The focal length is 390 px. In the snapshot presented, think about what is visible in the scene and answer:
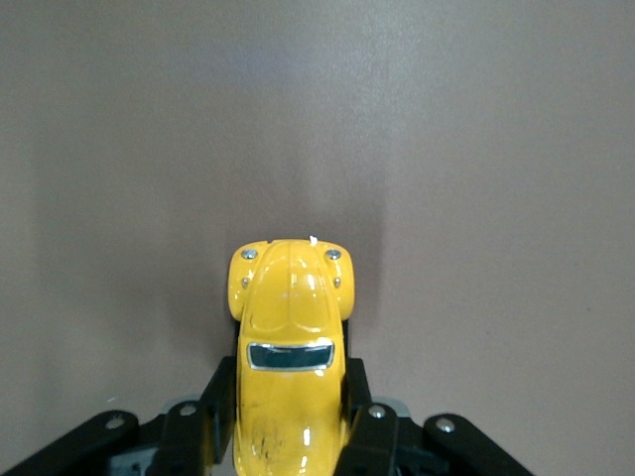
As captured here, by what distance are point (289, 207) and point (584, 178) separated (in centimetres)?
12.7

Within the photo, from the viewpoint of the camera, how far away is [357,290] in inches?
6.27

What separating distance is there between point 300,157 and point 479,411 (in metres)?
0.135

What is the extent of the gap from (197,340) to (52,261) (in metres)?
0.064

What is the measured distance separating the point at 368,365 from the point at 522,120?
0.121 m

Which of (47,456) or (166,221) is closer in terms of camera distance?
(47,456)

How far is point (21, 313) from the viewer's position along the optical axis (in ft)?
0.488

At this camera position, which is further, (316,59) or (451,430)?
(316,59)

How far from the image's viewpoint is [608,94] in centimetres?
16.1

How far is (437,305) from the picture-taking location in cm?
16.3

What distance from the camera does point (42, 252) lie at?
147 mm

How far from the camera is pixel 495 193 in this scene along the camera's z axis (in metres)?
0.161

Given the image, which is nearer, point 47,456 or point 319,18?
point 47,456

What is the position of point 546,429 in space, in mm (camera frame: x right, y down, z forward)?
(103, 87, 173)

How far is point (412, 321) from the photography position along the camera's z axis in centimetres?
16.3

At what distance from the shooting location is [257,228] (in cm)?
15.3

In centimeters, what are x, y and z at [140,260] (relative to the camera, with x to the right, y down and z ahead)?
(-7.1, 0.8, 15.1)

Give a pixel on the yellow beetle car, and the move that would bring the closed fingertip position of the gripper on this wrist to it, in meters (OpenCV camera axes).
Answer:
[290,347], offset (0.001, -0.025, -0.041)
